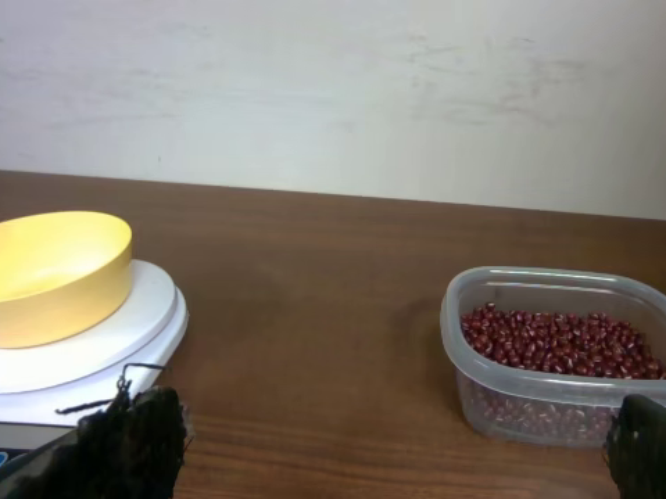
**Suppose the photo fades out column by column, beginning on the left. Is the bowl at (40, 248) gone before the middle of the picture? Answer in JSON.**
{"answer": "yes"}

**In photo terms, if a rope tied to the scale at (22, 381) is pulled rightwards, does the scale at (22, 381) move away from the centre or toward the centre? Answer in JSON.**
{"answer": "toward the centre"}

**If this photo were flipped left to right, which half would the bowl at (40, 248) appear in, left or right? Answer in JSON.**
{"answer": "right"}

